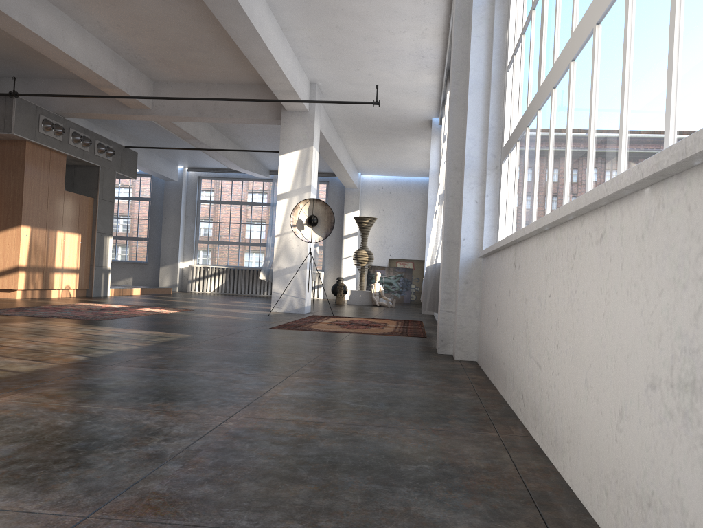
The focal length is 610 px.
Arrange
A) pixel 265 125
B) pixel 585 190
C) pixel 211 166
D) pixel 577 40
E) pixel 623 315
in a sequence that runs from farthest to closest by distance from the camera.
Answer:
pixel 211 166 → pixel 265 125 → pixel 577 40 → pixel 585 190 → pixel 623 315

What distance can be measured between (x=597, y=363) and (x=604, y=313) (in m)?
0.14

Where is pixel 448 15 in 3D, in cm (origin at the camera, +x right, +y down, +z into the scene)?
(89, -327, 760)

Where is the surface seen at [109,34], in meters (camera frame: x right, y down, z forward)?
(-3.87, -3.50, 8.78)

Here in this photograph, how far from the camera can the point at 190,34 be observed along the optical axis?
8.63m

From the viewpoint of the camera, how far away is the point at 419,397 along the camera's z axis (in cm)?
319

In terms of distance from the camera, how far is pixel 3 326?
226 inches

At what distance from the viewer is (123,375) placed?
3.38 m

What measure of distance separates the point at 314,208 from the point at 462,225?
5448 millimetres

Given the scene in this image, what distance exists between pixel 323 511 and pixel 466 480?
1.68 ft

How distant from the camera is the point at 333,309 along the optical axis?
1268 centimetres

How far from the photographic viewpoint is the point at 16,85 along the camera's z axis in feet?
36.1

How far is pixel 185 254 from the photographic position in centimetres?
1973

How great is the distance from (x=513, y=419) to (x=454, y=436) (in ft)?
1.61

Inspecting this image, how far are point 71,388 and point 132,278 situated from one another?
713 inches

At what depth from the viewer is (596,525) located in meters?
1.54

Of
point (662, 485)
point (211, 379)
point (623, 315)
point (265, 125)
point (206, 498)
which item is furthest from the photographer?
point (265, 125)

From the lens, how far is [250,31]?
23.5 ft

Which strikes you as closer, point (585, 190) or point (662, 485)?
point (662, 485)

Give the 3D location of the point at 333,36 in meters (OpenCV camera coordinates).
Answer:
(-0.61, -3.34, 8.42)

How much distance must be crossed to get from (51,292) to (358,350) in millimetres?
8643

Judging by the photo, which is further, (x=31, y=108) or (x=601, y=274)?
(x=31, y=108)

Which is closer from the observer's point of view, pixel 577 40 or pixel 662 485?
pixel 662 485
